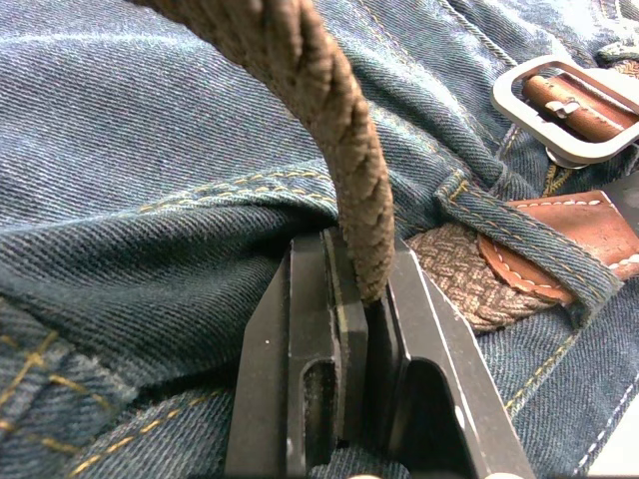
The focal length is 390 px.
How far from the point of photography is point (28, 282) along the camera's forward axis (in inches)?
2.37

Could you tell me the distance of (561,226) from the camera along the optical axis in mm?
105

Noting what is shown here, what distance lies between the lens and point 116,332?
6.4 centimetres

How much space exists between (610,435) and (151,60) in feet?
0.50

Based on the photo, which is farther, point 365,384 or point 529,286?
point 529,286

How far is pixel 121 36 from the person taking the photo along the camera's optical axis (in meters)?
0.11

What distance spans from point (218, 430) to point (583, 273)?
87 millimetres

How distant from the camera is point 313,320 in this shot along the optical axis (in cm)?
6.1

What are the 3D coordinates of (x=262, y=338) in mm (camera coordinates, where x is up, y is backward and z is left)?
(-16, -60, 9)

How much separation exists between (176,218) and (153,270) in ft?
0.04

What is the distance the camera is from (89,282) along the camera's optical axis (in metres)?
0.07

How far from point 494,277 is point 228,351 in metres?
0.06

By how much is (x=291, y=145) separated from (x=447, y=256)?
0.05 m

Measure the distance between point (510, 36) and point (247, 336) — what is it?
16.1 centimetres

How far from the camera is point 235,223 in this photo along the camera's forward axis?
8.0cm

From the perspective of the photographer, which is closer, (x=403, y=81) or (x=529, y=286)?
(x=529, y=286)

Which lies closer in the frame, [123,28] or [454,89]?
[123,28]

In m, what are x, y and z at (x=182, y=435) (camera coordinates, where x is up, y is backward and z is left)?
(-0.034, -0.067, 0.023)

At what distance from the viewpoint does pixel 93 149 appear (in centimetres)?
9.4

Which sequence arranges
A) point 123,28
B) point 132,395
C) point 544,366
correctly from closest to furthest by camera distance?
point 132,395, point 544,366, point 123,28

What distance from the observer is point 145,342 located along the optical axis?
6.6 centimetres

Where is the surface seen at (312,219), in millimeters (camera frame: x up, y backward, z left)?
(4, -87, 1)

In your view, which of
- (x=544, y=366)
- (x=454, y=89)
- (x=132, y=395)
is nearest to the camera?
(x=132, y=395)
